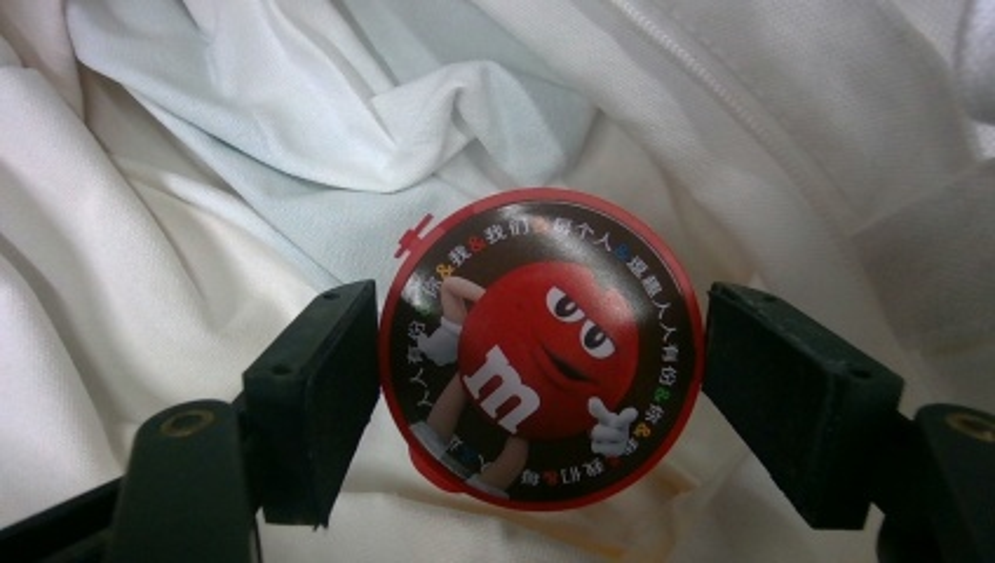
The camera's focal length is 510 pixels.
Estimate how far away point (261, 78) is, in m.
0.16
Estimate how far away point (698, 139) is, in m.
0.12
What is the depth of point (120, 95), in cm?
17.1
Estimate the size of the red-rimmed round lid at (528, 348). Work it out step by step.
Actual size ≈ 5.4 cm
Edges: (381, 348), (702, 348)
Size in the image = 702 - 381 = 321 px
